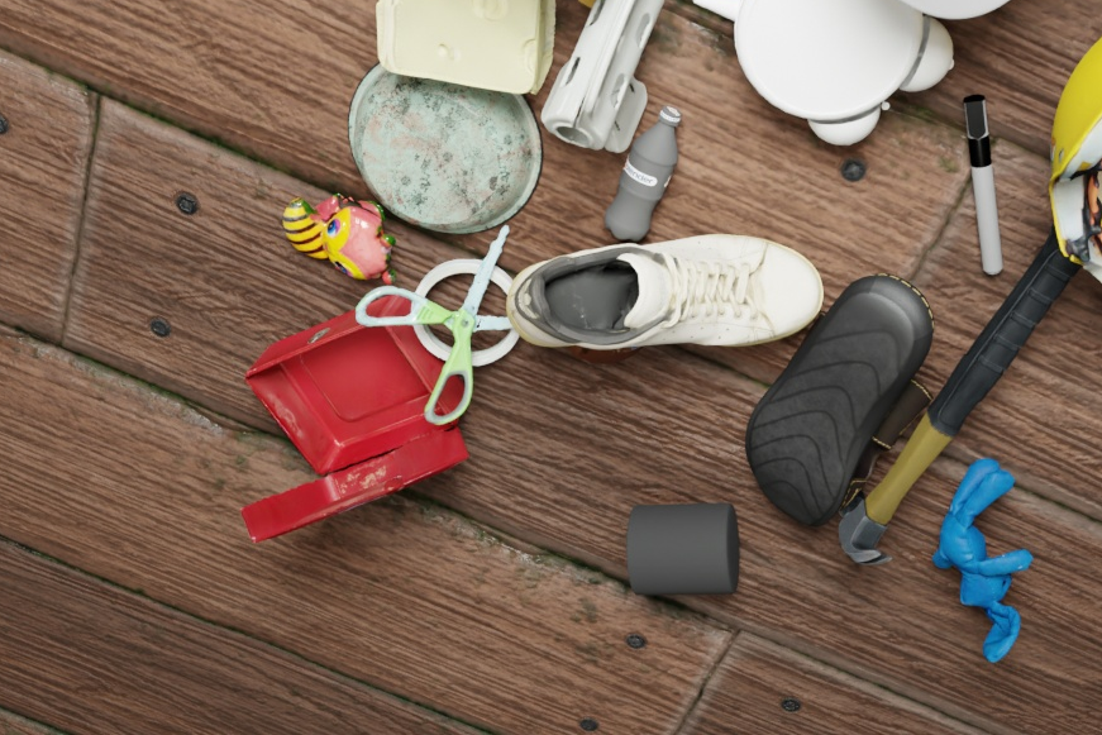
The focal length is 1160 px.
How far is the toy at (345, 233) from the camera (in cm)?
94.1
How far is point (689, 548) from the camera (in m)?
0.996
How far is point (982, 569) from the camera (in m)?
0.943
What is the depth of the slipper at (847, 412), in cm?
93.2
